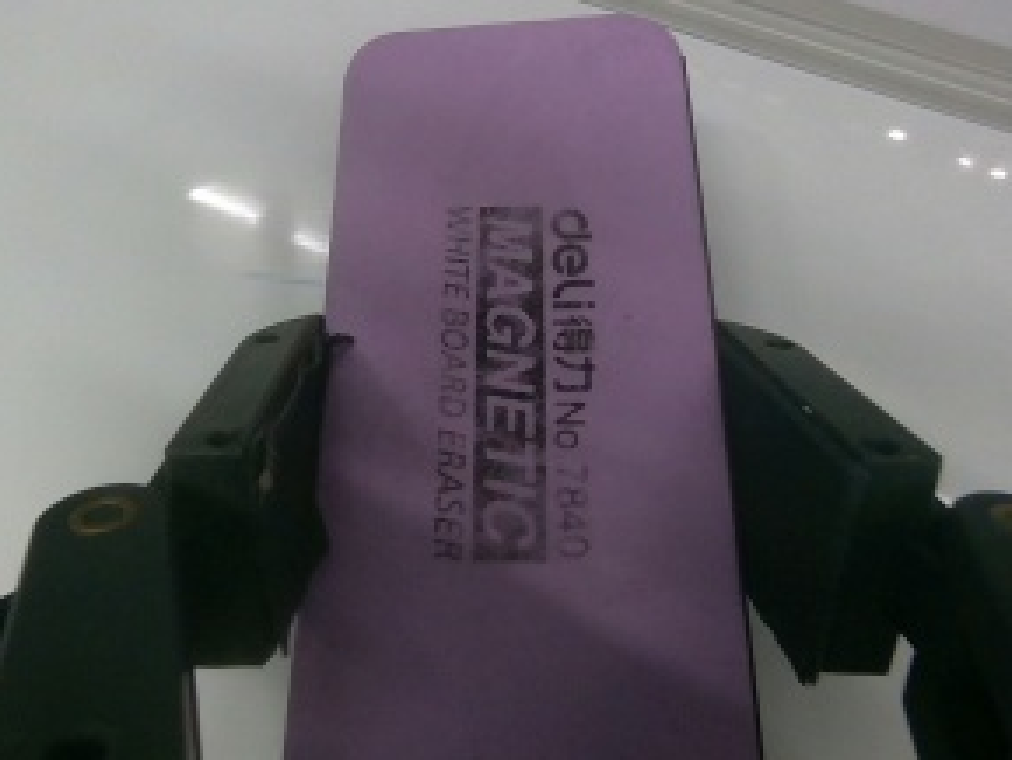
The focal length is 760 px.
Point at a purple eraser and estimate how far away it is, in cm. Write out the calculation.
Pixel: (523, 625)
Edge pixels: (330, 388), (716, 388)
Span in pixels = 716 - 330 = 386 px
True span ~ 4.3 cm
Distance = focal length * true span / span in pixels = 760 * 4.3 / 386 = 8.5 cm
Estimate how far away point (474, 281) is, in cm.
8.9
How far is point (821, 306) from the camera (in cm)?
13.0
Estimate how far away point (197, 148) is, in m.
0.148
